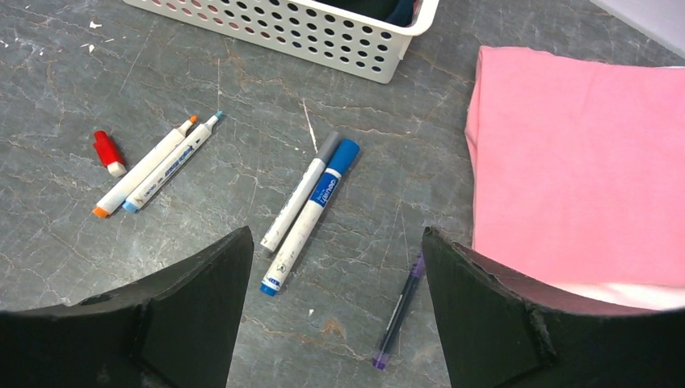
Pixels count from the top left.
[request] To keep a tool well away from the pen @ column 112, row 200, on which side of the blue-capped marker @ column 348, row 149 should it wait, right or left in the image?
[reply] Right
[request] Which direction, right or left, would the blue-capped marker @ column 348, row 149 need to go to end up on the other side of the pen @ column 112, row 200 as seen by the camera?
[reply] Left
